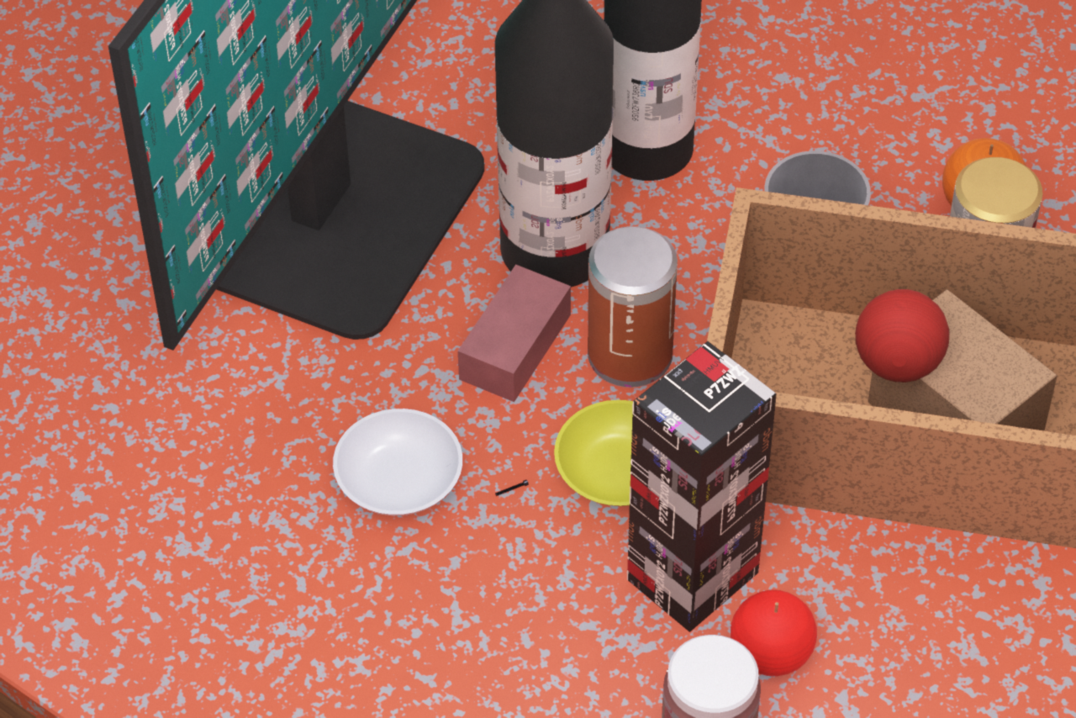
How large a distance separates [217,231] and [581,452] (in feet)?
1.06

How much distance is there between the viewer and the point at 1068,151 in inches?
90.07

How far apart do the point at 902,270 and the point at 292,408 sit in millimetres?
480

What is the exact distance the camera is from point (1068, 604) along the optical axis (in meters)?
2.02

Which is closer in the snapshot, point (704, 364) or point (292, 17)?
point (704, 364)

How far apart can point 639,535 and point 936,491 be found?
8.92 inches

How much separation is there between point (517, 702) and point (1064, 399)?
0.49 metres

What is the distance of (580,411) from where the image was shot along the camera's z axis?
2101 millimetres

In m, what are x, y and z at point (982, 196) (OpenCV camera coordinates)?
(0.336, -0.123, 2.098)

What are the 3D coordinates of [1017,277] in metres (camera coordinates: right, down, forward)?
(0.364, -0.062, 2.110)

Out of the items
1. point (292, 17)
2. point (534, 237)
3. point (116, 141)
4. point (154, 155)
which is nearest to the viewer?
point (154, 155)

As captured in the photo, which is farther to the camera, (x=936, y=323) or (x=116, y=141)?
(x=116, y=141)

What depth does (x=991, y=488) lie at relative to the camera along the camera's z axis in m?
2.01

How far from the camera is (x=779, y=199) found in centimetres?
210.0

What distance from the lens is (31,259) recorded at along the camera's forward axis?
222.5cm

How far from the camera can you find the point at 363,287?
219.2 cm

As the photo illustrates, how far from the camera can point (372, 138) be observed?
7.510 ft
